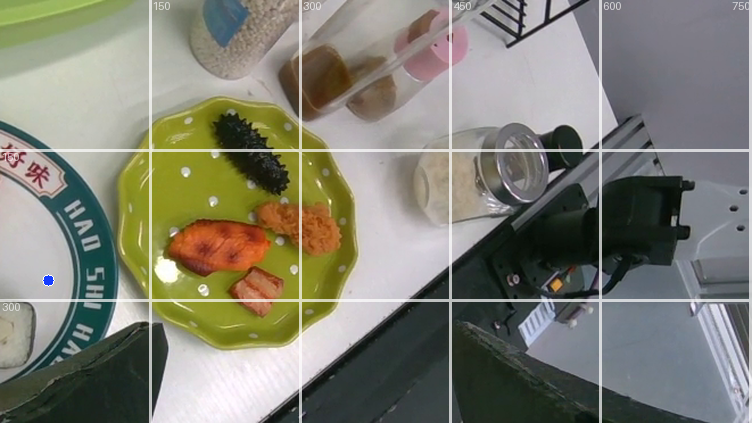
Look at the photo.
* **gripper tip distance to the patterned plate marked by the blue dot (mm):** 245
